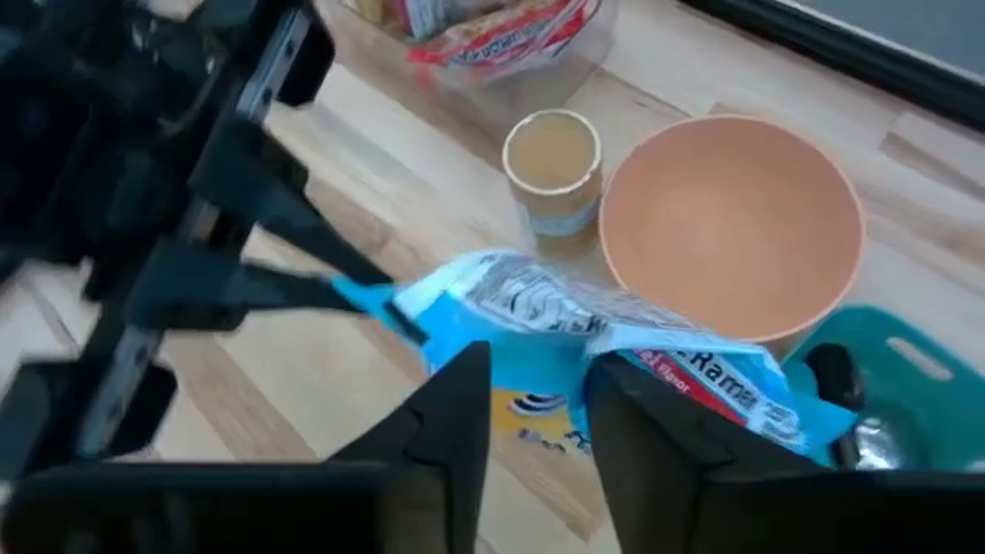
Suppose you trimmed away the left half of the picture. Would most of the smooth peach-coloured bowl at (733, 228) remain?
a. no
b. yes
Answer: b
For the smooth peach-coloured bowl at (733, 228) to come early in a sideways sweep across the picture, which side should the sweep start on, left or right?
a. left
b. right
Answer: b
